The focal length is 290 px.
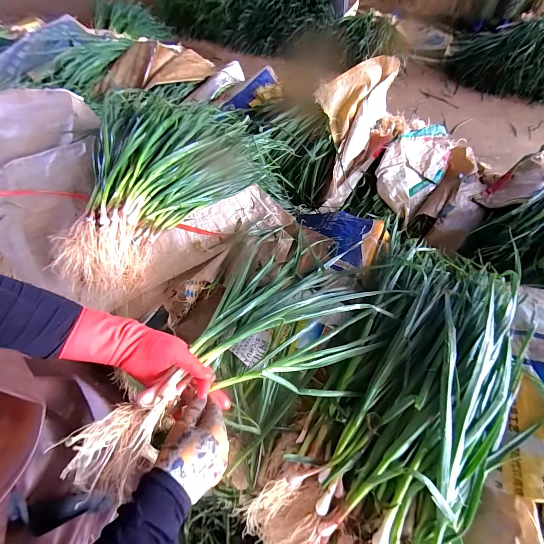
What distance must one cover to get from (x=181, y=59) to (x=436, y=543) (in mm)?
1784

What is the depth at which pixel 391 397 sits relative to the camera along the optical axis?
0.46 metres

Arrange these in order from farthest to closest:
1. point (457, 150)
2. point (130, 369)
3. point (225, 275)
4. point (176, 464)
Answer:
point (457, 150) → point (225, 275) → point (130, 369) → point (176, 464)

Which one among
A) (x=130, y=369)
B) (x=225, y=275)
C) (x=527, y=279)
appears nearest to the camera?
(x=130, y=369)

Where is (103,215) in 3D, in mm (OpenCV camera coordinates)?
(-362, -122, 614)

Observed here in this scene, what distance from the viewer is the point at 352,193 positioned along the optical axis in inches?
39.27

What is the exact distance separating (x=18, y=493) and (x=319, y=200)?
97.4 centimetres

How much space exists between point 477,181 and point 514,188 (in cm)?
10.8

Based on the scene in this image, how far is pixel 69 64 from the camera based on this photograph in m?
1.34

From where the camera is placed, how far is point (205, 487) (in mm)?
321

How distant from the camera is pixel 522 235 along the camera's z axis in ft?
2.40

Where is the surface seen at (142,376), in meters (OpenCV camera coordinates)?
(-0.173, 0.139, 0.379)

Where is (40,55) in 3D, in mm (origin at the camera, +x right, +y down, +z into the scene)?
(-1092, -1021, 1344)

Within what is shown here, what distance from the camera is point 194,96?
1.18 meters

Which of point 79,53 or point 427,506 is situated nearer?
point 427,506

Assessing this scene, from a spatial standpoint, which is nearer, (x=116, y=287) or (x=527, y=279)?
(x=116, y=287)

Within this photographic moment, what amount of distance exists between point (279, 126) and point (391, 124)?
50.3cm

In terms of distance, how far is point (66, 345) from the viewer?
1.115ft

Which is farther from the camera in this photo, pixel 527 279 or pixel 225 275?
pixel 527 279

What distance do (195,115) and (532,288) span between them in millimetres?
996

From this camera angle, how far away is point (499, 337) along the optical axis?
0.46 metres

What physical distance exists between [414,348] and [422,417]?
11.6 cm

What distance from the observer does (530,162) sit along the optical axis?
3.285 feet
